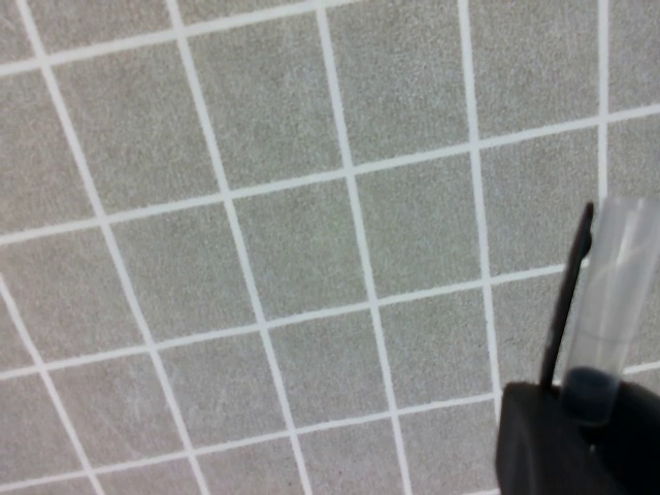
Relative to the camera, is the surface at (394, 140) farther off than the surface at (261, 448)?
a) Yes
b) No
b)
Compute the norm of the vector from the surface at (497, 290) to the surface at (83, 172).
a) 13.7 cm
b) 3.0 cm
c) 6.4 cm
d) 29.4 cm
a)
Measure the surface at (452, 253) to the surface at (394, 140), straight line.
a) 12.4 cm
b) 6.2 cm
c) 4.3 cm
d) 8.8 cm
c)
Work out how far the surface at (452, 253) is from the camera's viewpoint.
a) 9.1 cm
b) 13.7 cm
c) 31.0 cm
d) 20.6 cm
d)
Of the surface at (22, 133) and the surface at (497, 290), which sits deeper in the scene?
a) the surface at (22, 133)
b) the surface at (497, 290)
b)
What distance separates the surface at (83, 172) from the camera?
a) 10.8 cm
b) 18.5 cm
b)
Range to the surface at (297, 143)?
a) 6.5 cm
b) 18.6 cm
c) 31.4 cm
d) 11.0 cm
b)
